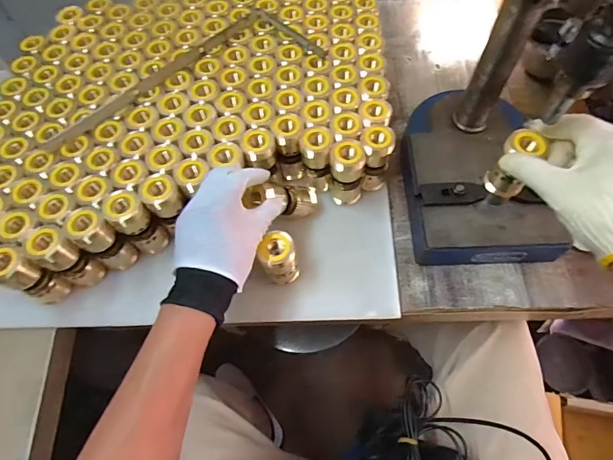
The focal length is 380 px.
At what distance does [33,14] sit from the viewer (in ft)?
2.502

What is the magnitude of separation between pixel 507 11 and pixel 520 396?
1.621 ft

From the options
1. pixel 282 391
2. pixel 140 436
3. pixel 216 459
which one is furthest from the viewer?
pixel 282 391

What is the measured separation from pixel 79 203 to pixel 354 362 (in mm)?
875

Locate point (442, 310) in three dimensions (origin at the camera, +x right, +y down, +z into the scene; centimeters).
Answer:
(16.4, 9.7, 45.1)

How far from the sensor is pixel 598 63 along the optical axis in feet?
0.897

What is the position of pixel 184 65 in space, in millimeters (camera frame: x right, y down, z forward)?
(-163, -221, 523)

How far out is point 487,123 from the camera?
19.94 inches

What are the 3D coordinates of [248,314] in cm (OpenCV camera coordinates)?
(-6.4, 9.4, 42.9)

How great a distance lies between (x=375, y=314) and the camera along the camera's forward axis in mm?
444

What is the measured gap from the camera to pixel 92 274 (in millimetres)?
472

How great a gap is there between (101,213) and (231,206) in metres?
0.157

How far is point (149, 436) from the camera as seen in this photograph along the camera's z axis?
0.300 meters

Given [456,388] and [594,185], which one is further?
[456,388]

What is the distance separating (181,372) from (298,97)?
0.346 meters

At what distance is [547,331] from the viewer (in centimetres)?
98.8

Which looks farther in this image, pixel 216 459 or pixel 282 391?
pixel 282 391

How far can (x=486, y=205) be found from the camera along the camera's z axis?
45.4 centimetres

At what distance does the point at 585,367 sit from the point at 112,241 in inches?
47.46

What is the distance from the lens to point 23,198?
445 millimetres

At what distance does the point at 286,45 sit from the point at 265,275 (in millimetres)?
313

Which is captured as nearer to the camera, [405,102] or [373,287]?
[373,287]

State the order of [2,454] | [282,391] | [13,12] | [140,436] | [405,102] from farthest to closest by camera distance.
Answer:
1. [282,391]
2. [13,12]
3. [405,102]
4. [2,454]
5. [140,436]
